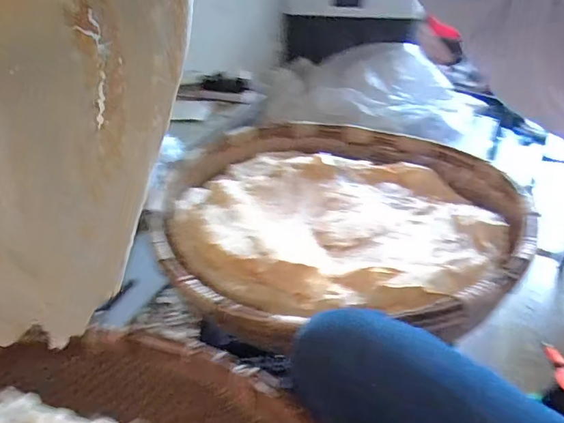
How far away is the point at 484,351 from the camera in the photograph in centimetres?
114.8

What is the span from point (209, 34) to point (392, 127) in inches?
36.58

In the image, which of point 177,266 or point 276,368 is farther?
point 177,266

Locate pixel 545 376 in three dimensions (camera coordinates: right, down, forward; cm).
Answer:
(63.1, 39.5, 108.0)

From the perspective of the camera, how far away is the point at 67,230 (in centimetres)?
35.2

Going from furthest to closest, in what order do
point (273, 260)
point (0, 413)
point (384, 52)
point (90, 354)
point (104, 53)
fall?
point (384, 52) > point (273, 260) > point (90, 354) > point (0, 413) > point (104, 53)

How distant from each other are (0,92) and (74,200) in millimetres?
93

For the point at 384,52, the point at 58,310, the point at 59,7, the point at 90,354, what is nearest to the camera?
the point at 59,7

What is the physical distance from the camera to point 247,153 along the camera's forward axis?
1085 mm

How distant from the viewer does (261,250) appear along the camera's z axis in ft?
2.34

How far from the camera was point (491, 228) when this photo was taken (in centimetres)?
78.8

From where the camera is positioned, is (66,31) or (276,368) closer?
(66,31)

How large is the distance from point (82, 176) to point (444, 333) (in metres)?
0.47

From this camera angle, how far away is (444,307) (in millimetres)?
584

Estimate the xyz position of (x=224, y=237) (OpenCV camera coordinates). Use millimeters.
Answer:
(-94, 42, 738)

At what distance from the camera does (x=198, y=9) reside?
75.78 inches

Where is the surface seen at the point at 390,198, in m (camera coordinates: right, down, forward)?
(0.228, -0.028, 0.944)

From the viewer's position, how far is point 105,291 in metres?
0.41

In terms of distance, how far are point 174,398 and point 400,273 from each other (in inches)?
14.43

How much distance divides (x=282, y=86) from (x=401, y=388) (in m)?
1.69

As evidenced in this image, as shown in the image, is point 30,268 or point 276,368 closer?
point 30,268

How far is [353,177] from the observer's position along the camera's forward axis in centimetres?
100.7

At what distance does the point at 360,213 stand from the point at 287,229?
158 millimetres
